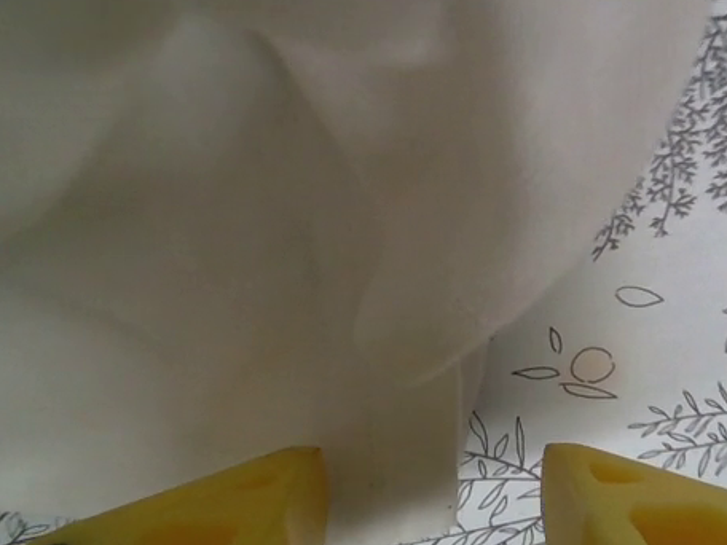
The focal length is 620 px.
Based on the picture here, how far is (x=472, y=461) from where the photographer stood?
110 millimetres

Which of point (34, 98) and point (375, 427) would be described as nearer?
point (34, 98)

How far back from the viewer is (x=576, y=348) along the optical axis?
101 millimetres

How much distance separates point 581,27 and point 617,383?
0.059 meters

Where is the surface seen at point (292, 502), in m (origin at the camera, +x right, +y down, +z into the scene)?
(-0.008, 0.028, 0.077)

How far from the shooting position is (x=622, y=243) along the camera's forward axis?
0.094m

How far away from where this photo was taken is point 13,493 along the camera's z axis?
0.369 feet

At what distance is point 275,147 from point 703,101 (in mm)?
62

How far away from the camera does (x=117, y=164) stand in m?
0.088

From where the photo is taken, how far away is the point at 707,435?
108mm

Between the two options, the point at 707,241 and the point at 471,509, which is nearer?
the point at 707,241

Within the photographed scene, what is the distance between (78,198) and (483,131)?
57mm

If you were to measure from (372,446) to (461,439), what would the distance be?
1.5cm

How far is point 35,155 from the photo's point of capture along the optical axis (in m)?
0.087

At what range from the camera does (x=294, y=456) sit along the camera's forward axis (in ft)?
0.286

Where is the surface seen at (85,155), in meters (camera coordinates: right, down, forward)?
(-0.038, -0.016, 0.087)

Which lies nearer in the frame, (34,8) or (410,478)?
(34,8)

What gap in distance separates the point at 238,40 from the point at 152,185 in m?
0.024

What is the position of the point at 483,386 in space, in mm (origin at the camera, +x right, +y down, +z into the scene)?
(20, 19, 105)

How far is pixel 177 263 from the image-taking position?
9.5 centimetres

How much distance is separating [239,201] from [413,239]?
0.084 ft
